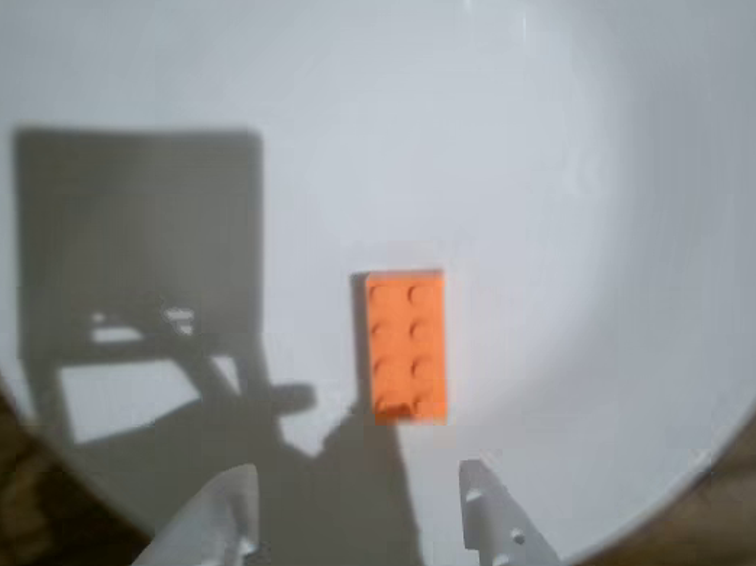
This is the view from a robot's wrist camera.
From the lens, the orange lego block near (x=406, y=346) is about 11.7 centimetres away.
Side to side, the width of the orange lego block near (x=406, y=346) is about 1.8 centimetres.
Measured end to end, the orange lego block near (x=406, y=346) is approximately 3.5 centimetres.
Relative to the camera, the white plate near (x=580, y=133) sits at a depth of 12.1 centimetres.
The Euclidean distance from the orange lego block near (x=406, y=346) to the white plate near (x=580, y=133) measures 6.6 centimetres.
